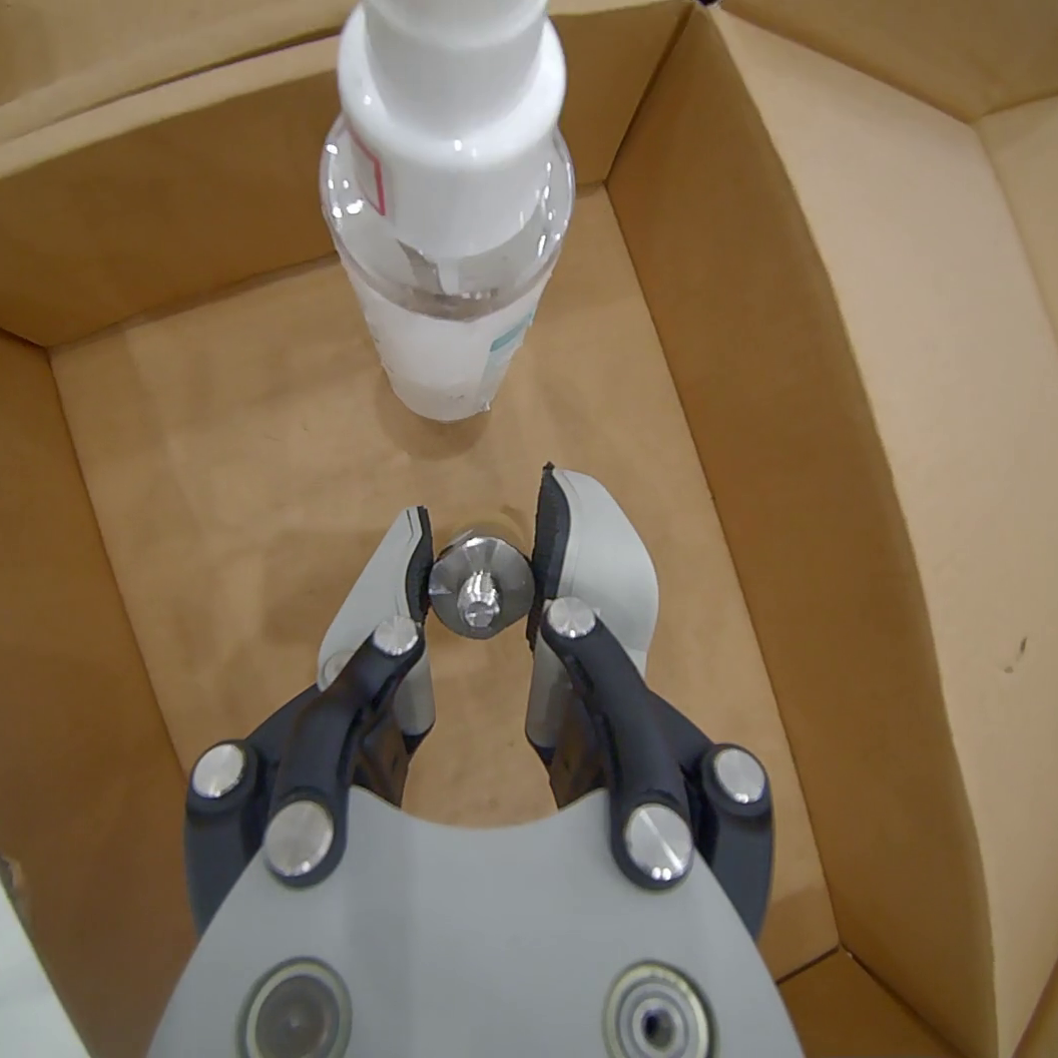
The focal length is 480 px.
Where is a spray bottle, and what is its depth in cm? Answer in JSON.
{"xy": [448, 174], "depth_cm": 5.4}
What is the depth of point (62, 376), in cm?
15.5
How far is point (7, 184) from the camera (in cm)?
9.6
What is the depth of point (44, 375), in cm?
15.2
